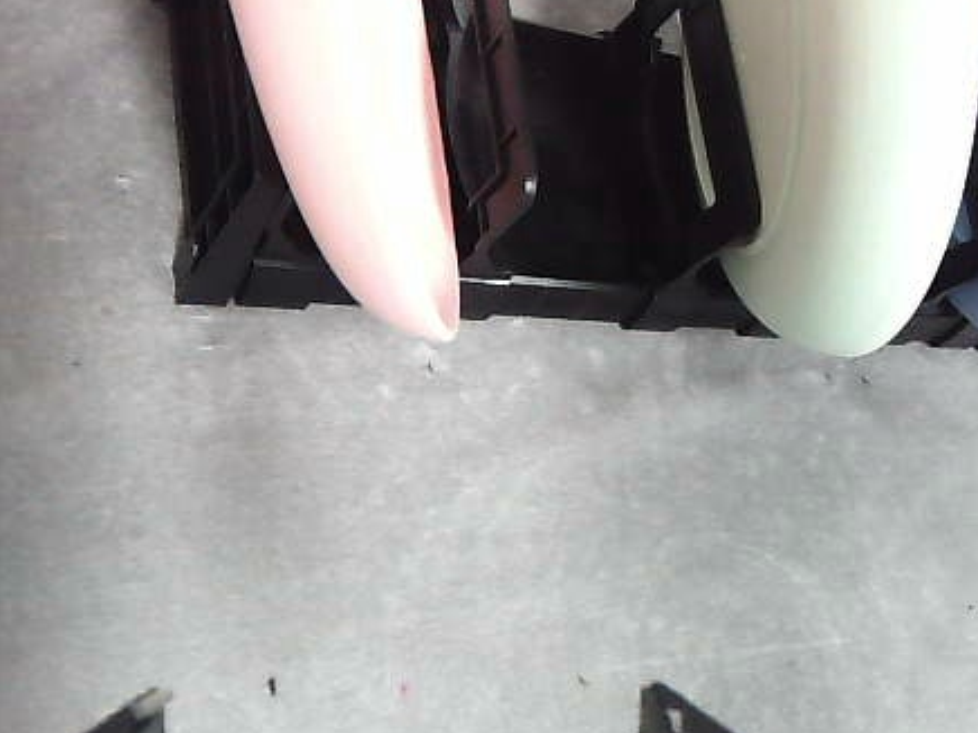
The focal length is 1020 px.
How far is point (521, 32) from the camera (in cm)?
39.1
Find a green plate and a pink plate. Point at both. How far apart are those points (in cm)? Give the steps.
Green plate: at (846, 128), depth ≈ 25.9 cm
Pink plate: at (344, 119), depth ≈ 21.5 cm
Gap across the image ≈ 12.5 cm
Depth gap = 25.9 − 21.5 = 4.4 cm
Straight-line distance = √(gap across the image² + depth gap²) = √(12.5² + 4.4²) = 13.3 cm
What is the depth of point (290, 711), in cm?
30.1
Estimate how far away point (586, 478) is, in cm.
36.8
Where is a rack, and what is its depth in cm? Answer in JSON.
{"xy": [568, 153], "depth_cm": 39.1}
